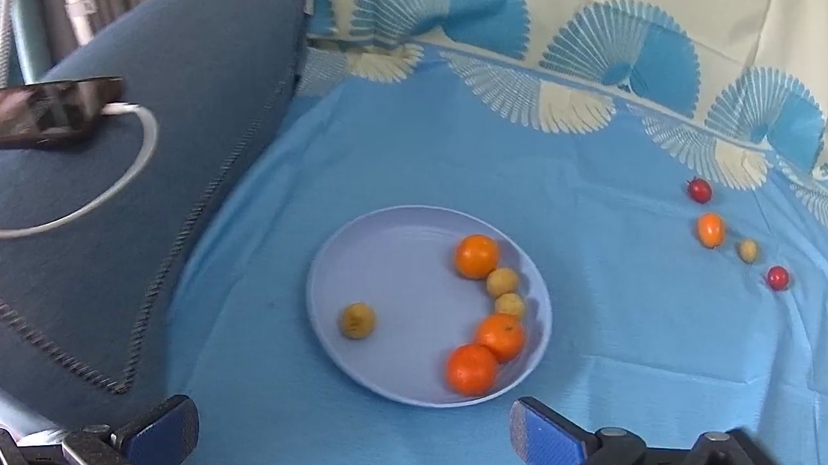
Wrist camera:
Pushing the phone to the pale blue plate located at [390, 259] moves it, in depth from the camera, farther
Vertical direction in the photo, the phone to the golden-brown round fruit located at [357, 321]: down.
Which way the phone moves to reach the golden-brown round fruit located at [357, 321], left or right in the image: right.
